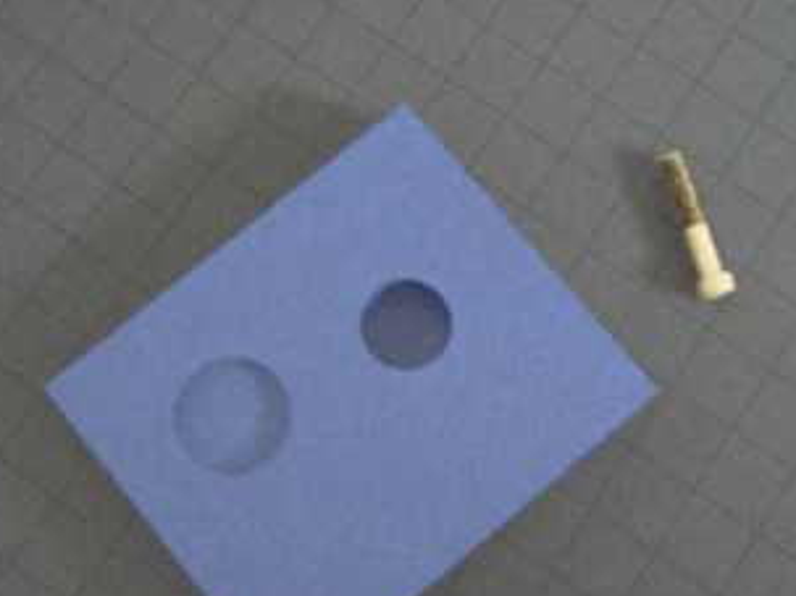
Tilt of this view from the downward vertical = 11°
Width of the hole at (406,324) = 19 mm
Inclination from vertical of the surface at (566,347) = 90°
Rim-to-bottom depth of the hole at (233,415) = 3 mm
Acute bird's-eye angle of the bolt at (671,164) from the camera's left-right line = 74°
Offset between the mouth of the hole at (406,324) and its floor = 11 mm
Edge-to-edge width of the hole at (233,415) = 24 mm
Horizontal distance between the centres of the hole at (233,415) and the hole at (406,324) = 41 mm
